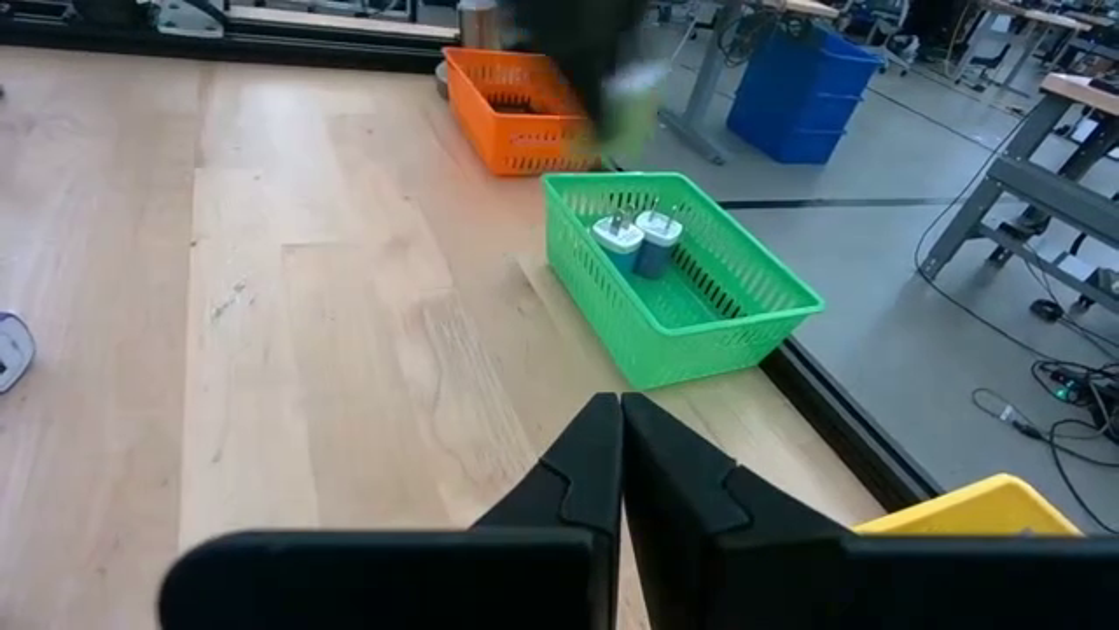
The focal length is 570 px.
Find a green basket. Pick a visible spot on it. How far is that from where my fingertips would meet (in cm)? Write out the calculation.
Where the fingertips would meet: at (616, 414), depth ≈ 10.9 cm
Green basket: at (682, 277), depth ≈ 39.2 cm
Forward = object depth - fingertip depth = 39.2 - 10.9 = 28.3 cm
Right of the fingertips ≈ 7.3 cm
Down from the fingertips ≈ -4.7 cm
Straight-line distance = sqrt(forward^2 + right^2 + down^2) = sqrt(28.3^2 + 7.3^2 + (-4.7)^2) = 29.6 cm
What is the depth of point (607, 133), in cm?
22.1
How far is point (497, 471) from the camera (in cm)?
25.2
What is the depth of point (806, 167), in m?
3.044
